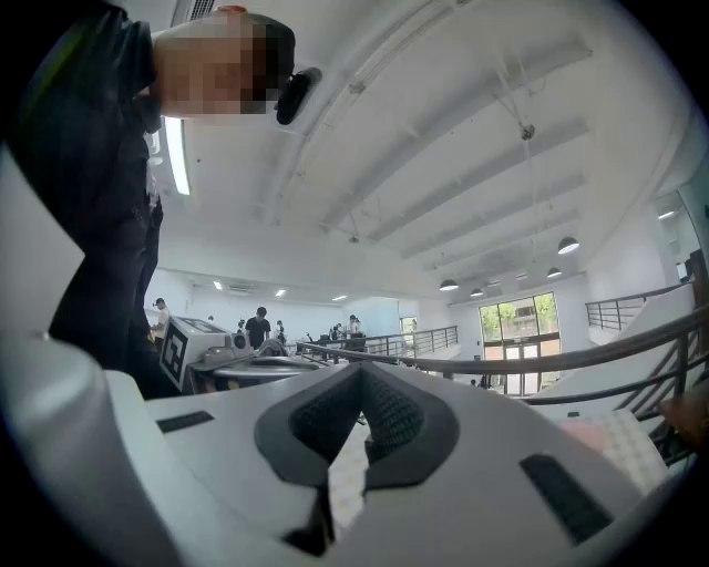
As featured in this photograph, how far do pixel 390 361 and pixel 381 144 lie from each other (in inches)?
110.93

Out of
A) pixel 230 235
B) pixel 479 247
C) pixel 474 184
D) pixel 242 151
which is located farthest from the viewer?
pixel 479 247

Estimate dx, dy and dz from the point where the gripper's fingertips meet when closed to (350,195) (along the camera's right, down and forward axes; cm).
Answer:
(-13.3, -174.2, 293.7)

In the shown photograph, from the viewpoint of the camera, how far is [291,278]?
346.1 cm

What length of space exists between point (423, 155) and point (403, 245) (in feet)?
10.179

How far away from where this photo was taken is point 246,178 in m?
2.293

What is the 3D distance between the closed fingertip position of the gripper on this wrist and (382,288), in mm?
4771

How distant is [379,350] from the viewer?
4756 mm

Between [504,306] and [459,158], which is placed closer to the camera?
[459,158]

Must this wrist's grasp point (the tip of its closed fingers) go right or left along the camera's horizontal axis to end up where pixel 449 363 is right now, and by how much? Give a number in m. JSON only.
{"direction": "right", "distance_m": 0.583}

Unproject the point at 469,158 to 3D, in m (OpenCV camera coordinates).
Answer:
(1.911, -2.121, 2.175)

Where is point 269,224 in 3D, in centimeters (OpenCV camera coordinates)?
(-185.9, -122.5, 319.9)

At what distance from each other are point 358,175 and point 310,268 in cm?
219.2

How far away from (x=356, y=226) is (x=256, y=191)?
8.019 feet

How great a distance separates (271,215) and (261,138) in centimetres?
143.5

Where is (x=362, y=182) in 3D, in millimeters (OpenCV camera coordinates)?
(90, -1812, 2768)

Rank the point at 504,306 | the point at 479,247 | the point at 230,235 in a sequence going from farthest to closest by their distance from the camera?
the point at 504,306 → the point at 479,247 → the point at 230,235

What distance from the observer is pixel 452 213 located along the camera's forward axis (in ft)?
11.851

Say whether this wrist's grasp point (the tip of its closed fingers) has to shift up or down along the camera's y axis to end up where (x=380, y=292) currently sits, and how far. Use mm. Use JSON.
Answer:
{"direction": "down", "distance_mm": 266}

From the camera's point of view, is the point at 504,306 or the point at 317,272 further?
the point at 504,306

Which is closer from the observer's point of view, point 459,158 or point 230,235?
point 459,158

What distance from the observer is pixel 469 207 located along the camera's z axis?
3.363 meters

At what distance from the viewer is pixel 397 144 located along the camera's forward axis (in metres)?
2.061

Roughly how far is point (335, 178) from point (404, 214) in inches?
74.54

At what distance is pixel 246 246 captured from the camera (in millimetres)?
3041

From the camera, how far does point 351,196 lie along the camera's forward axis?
120.09 inches

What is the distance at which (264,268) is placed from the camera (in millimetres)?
3172
